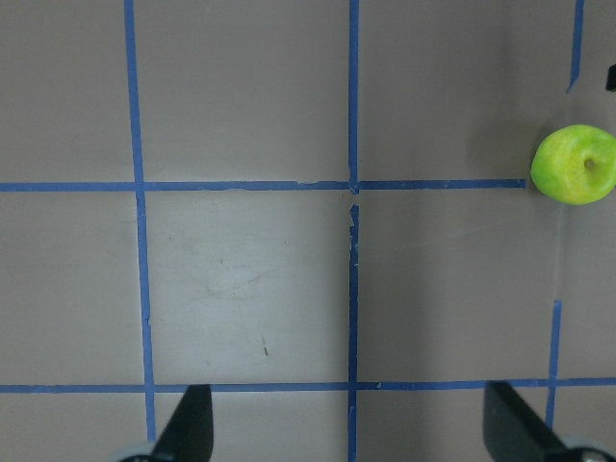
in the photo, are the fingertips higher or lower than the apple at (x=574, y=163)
lower

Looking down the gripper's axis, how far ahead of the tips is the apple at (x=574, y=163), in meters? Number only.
0.290

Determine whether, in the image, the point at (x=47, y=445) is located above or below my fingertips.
below

